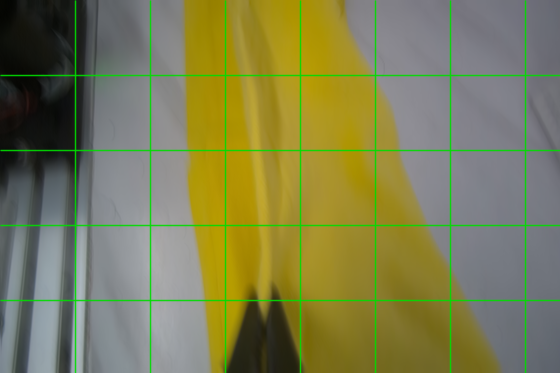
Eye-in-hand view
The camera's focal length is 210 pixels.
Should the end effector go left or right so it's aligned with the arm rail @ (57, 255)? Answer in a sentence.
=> For alignment with the arm rail @ (57, 255), the direction of travel is left.
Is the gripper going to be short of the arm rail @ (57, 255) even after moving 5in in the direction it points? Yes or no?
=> No.
